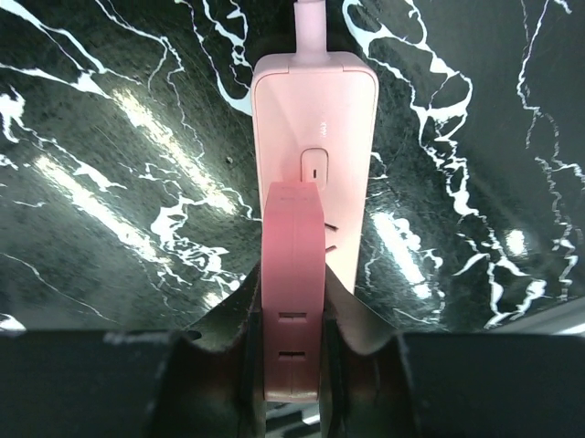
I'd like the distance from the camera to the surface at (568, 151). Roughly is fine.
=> 18 centimetres.
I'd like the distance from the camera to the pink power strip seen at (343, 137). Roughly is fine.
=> 13 centimetres.
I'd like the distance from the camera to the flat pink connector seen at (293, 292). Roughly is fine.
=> 10 centimetres.
